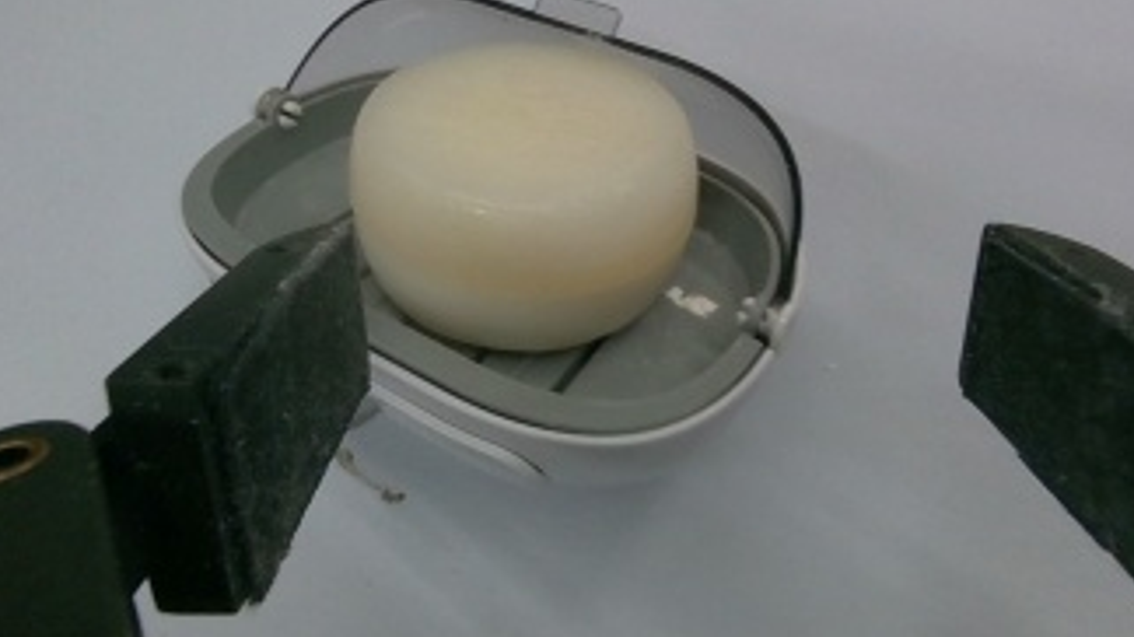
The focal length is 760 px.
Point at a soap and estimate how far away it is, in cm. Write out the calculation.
Position in the image: (523, 194)
Edges: (351, 197), (698, 197)
Apparent span = 698 - 351 = 347 px
Real span ≈ 6.4 cm
Depth = focal length · real span / apparent span = 760 · 6.4 / 347 = 14.0 cm
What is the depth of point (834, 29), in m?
0.22
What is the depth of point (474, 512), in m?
0.17
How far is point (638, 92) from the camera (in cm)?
14.7
